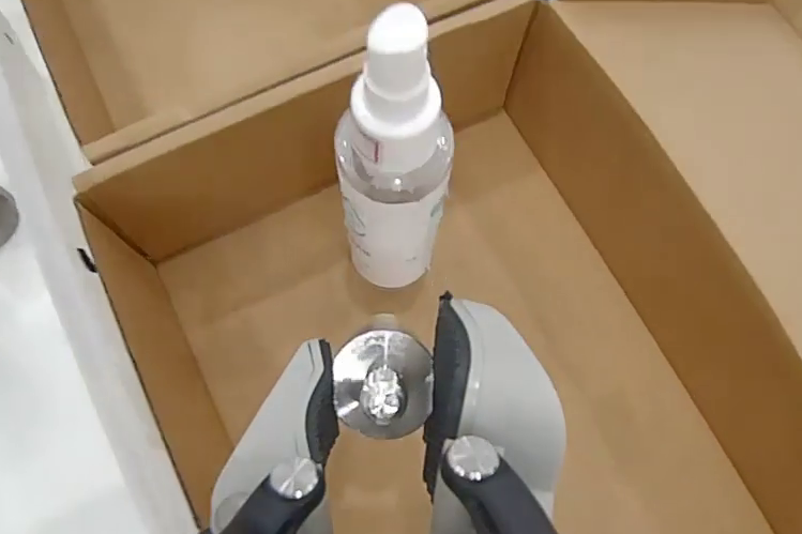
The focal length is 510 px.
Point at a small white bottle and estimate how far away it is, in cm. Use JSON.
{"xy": [393, 140], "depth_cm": 14.5}
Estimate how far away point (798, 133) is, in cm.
24.3
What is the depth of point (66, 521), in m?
0.226
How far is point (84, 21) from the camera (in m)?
0.286
